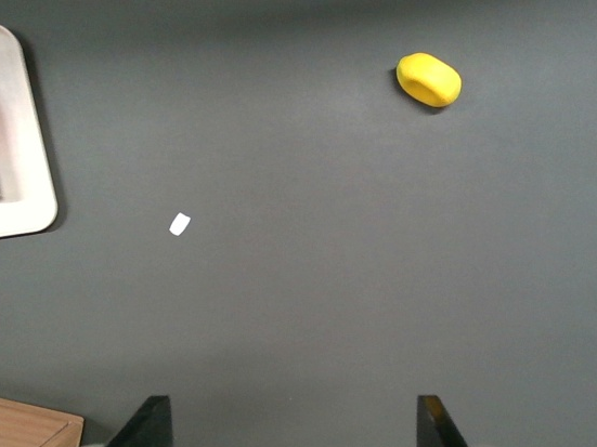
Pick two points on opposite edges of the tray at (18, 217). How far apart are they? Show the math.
Physical size ≈ 26.3 cm
Opposite edges: (10, 33), (10, 234)
Size in pixels = 234 - 33 = 201 px
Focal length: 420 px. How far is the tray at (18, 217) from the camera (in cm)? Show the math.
Distance = focal length × physical size / size in pixels = 420 × 26.3 / 201 = 55.0 cm
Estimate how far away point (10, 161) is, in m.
0.560
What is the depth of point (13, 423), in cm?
55.4
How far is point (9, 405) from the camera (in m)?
0.584
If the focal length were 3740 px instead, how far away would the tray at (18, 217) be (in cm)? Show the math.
Distance = focal length × physical size / size in pixels = 3740 × 26.3 / 201 = 489.4 cm
